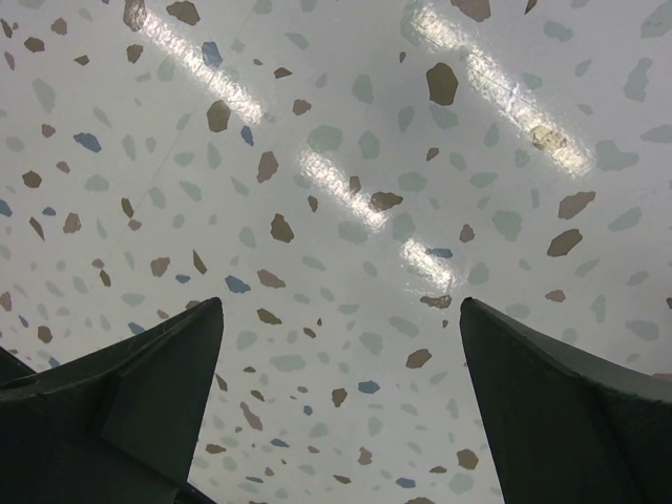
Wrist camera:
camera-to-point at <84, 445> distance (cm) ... 7.2
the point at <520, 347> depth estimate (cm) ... 10.1
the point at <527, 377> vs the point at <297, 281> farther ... point at <297, 281>
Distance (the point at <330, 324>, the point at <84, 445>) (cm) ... 22.1
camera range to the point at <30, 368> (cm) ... 37.3
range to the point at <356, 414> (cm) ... 31.8
